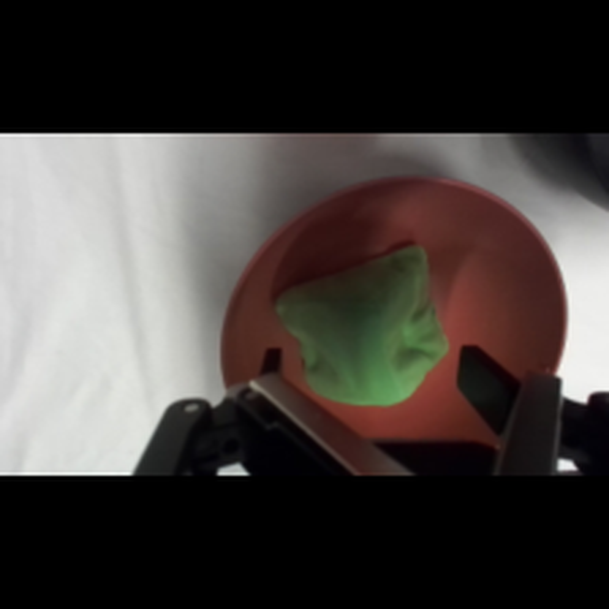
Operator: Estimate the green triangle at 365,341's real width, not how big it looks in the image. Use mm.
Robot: 89 mm.
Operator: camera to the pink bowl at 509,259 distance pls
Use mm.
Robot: 170 mm.
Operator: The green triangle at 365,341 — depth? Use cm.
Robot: 18.0 cm.
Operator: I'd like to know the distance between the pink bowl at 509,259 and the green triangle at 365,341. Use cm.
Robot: 8.5 cm.
